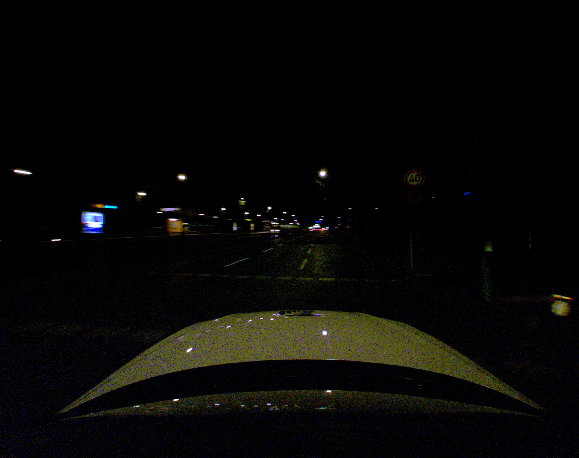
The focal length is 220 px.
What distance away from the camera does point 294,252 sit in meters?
14.6

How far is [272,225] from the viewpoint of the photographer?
60.2 m

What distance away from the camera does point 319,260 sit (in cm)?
1089

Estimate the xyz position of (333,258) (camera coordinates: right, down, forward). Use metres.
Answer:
(2.14, 1.62, 11.57)

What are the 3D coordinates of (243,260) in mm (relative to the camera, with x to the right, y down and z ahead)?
(-2508, 1625, 10872)

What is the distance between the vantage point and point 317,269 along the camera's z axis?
8.51 meters

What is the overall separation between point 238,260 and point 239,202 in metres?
57.8

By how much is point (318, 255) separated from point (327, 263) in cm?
350

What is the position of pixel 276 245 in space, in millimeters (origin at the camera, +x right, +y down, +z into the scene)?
(-1650, 1675, 21093)

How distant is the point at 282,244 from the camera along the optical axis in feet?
73.2

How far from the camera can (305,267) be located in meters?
8.88

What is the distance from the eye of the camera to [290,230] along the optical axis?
7418 centimetres

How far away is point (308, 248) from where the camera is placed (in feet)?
60.0

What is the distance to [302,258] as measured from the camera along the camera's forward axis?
11.9 meters
